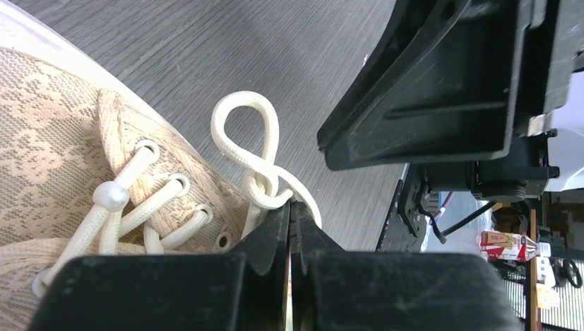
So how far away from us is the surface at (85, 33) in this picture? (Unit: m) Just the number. 0.139
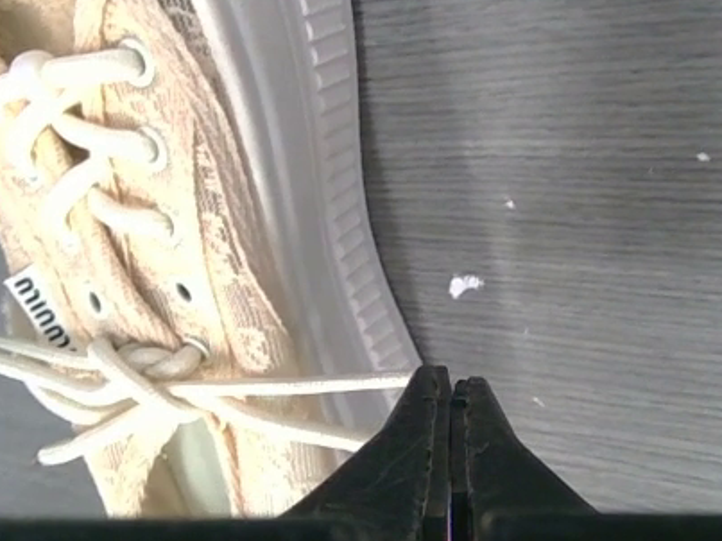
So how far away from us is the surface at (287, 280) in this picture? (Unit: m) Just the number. 0.167
